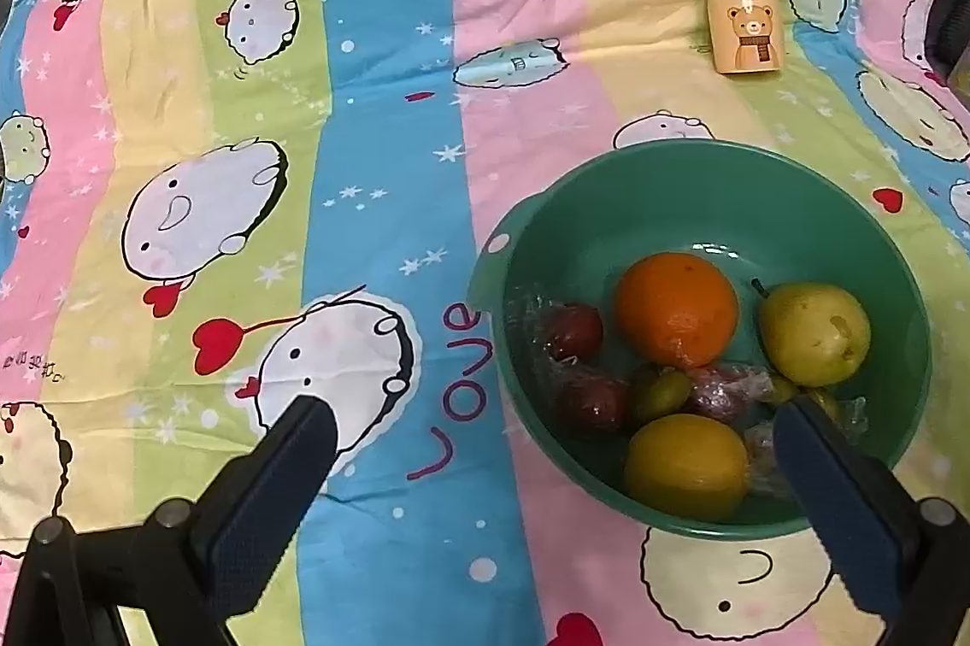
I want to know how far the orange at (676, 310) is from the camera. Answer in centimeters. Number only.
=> 24.9
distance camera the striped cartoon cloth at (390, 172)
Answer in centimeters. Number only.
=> 37.3
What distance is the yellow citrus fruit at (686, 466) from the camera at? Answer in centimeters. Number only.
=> 20.0
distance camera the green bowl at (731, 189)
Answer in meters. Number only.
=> 0.289
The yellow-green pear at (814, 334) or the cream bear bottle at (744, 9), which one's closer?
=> yellow-green pear
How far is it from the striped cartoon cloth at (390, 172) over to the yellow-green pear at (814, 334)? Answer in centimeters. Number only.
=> 30.5
